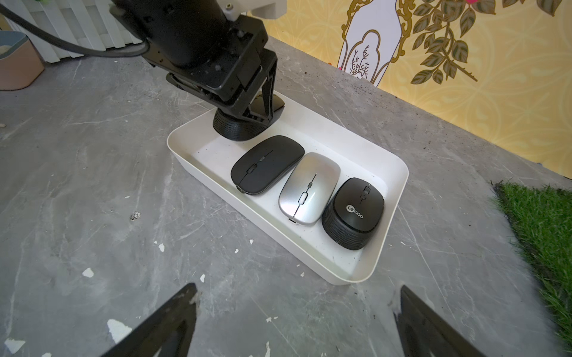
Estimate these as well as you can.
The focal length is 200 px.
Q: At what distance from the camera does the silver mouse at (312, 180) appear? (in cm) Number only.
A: 25.8
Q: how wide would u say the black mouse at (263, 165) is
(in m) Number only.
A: 0.058
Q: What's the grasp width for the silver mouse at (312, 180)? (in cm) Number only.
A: 5.7
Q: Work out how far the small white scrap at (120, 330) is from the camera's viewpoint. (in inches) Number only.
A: 6.5
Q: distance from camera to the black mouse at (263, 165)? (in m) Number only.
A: 0.269
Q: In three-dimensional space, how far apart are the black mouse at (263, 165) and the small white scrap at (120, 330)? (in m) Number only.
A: 0.199
